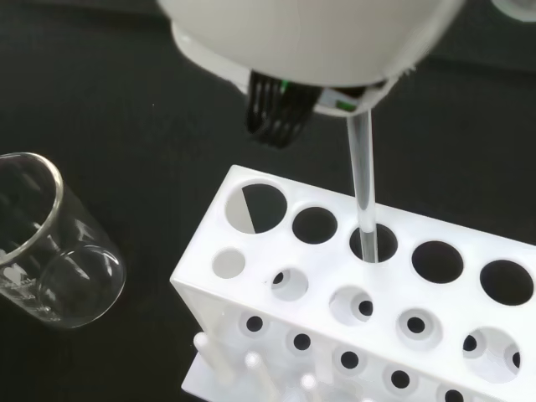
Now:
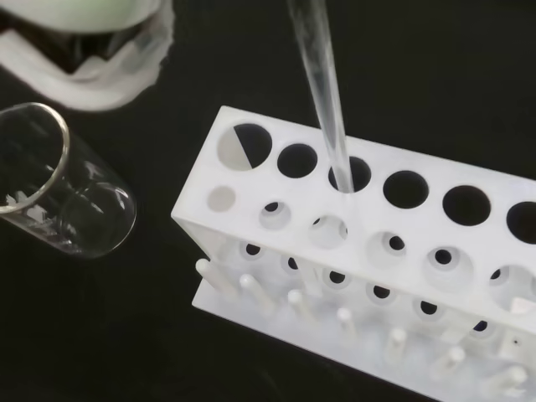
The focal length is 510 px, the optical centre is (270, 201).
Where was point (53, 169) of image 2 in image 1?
[39, 226]
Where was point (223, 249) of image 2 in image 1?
[220, 323]
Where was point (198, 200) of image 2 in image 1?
[202, 264]
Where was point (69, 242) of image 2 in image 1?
[47, 309]
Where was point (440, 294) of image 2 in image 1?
[483, 383]
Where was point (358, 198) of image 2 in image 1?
[383, 269]
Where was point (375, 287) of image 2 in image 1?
[395, 374]
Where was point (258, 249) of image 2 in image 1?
[260, 324]
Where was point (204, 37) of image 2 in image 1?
[211, 102]
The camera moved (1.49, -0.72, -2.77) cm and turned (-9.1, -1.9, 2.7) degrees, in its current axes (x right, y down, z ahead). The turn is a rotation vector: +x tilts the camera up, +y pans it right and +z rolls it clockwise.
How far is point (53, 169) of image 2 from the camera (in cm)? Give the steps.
In image 1: (39, 226)
Lens distortion: small
Without the rotation = (39, 226) rotated by (9.1, 1.9, -2.7) degrees = (58, 155)
Disparity in y = 155 - 169 = -14 px
Pixels from centre = 155 - 201 = -46 px
Depth = (focal length * move down - pixels from centre * move ahead) / disparity = (510 * (-0.72) - (-46) * (-2.77)) / (-14) = (-367.2 - 127.42) / (-14) = -494.62 / (-14) = 35.3 cm
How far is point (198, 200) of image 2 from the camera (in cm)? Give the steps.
In image 1: (202, 264)
Lens distortion: small
Without the rotation = (202, 264) rotated by (9.1, 1.9, -2.7) degrees = (221, 185)
Disparity in x = 221 - 198 = 23 px
Pixels from centre = 221 - 270 = -49 px
Depth = (focal length * move right - pixels from centre * move ahead) / disparity = (510 * 1.49 - (-49) * (-2.77)) / 23 = (759.9 - 135.73) / 23 = 624.17 / 23 = 27.1 cm
